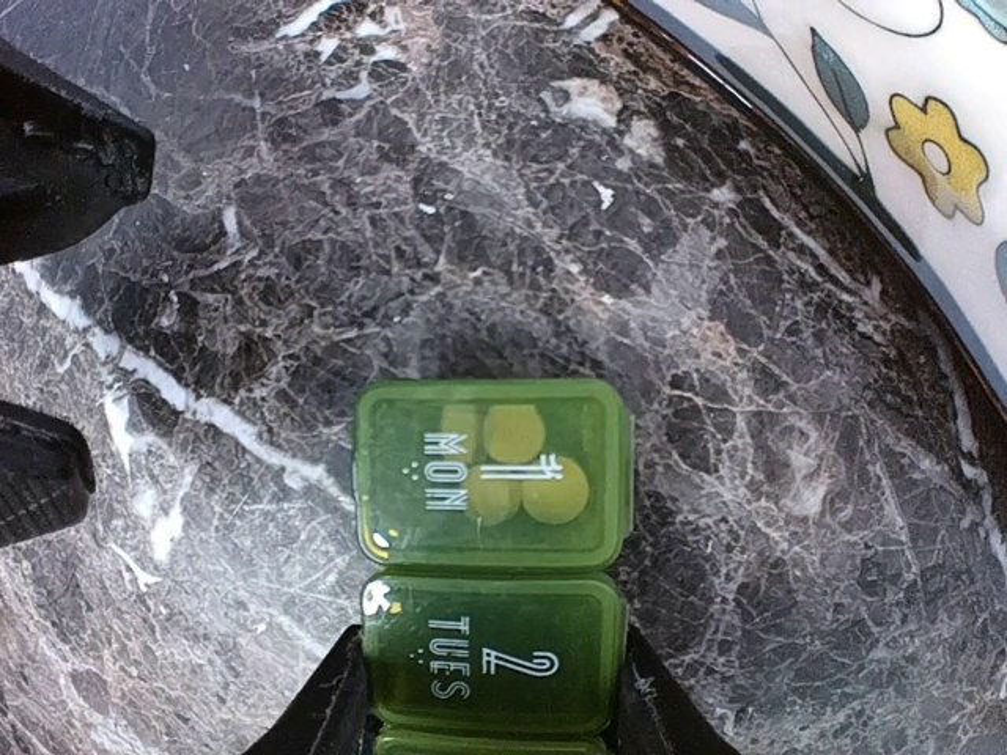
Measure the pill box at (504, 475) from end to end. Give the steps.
Real size ≈ 4.1 cm
Edges: (354, 475), (631, 475)
Size in the image = 631 - 354 = 277 px
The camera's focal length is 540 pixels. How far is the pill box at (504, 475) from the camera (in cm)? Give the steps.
Distance = focal length × real size / size in the image = 540 × 4.1 / 277 = 8.0 cm
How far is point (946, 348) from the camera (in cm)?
9.2
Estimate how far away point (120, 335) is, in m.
0.110
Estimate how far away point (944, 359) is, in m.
0.092
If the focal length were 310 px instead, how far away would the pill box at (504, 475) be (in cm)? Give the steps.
Distance = focal length × real size / size in the image = 310 × 4.1 / 277 = 4.6 cm
